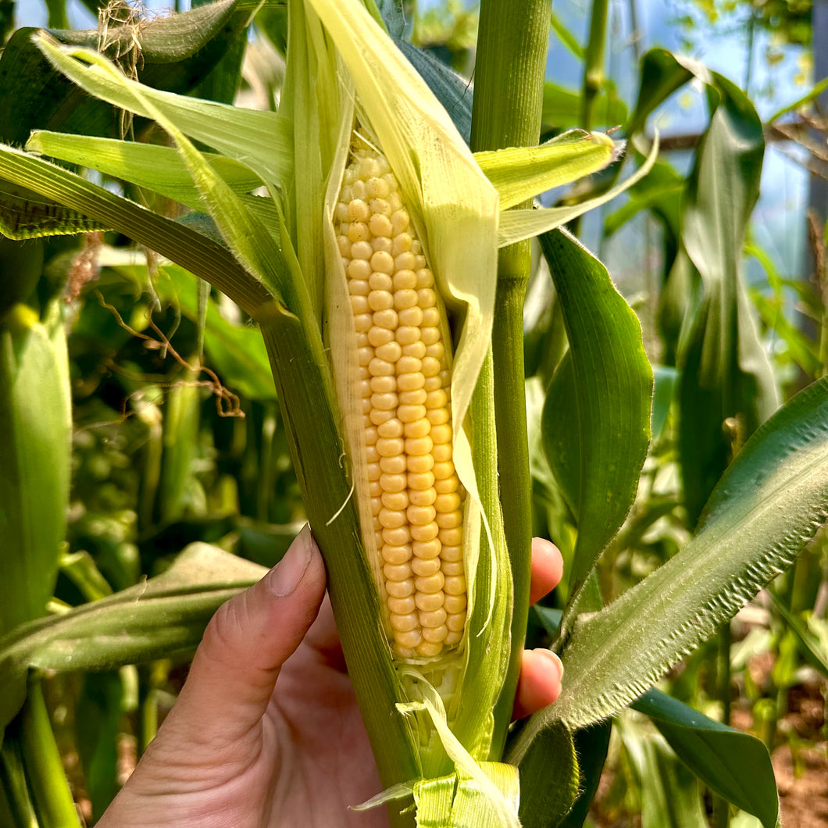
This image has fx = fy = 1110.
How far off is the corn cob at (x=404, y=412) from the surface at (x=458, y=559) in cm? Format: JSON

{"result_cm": 5.1}

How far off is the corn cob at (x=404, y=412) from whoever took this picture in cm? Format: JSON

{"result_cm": 34.7}

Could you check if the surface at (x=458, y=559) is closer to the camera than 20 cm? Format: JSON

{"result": false}

